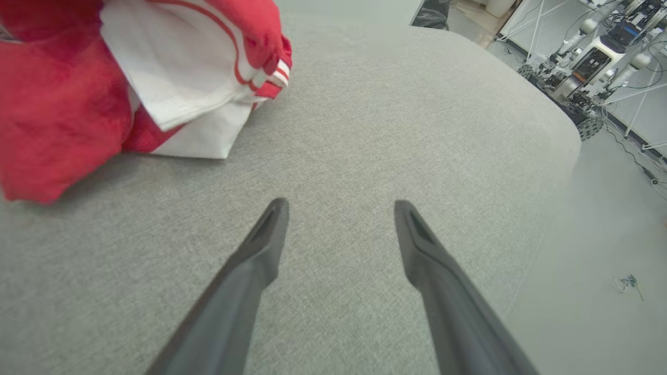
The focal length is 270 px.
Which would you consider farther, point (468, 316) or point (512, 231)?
point (512, 231)

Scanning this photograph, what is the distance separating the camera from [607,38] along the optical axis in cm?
139.6

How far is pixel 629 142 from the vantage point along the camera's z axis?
2.012 m

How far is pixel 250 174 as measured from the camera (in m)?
0.185

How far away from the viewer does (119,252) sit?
0.135 meters

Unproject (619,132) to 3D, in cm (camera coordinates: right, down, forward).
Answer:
(232.8, -44.6, 208.0)

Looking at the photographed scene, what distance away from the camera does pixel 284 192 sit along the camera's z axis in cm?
18.6

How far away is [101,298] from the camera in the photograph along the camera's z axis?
12.3cm

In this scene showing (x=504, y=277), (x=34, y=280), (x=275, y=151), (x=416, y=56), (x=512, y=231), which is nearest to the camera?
(x=34, y=280)

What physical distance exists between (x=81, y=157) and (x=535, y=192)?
43.2cm

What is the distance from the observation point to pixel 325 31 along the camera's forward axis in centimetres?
37.7

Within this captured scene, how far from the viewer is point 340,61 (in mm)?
330

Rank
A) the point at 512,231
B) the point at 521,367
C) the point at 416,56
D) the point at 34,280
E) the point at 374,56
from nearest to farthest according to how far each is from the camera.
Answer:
the point at 521,367
the point at 34,280
the point at 512,231
the point at 374,56
the point at 416,56

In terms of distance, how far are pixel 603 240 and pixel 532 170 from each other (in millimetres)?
1010

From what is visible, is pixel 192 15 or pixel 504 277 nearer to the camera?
pixel 192 15

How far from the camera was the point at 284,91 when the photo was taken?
25.3 centimetres

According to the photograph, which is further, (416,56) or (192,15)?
(416,56)

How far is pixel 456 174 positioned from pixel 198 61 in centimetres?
24.8

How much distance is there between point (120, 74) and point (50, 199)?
7.1 centimetres

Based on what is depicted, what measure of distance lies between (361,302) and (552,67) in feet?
7.222

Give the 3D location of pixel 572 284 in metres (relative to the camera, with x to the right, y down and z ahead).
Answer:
(0.724, 0.293, 0.790)

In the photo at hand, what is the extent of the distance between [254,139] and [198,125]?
49mm

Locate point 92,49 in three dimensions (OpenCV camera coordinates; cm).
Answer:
(-12.0, -6.9, 12.6)
